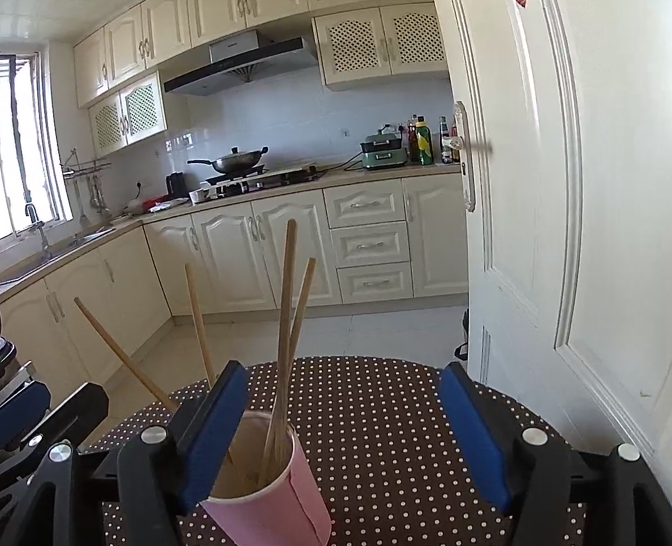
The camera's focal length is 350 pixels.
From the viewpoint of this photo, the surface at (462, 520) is 21.0 centimeters away.
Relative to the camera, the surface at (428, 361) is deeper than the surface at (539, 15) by 119.4 centimeters.
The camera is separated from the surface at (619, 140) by 24.4 centimeters.
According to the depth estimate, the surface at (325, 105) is 204.6 centimeters from the camera.
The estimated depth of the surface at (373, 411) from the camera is 35.2 centimeters.
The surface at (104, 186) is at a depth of 220.5 centimeters.
